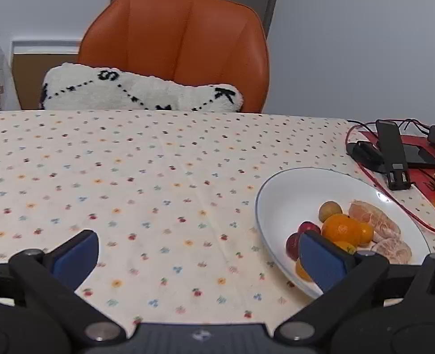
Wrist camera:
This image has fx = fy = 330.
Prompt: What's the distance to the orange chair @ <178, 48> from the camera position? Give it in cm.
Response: approximately 81.4 centimetres

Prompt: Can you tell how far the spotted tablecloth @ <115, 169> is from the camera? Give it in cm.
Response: approximately 37.8 centimetres

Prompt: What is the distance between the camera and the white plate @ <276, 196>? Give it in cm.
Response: approximately 35.4 centimetres

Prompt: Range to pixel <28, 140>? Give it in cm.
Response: approximately 38.0 centimetres

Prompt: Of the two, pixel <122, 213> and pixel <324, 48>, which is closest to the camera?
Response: pixel <122, 213>

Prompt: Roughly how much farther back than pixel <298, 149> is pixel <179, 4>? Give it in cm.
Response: approximately 26.6 centimetres

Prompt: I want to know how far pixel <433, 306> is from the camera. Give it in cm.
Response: approximately 6.2 centimetres

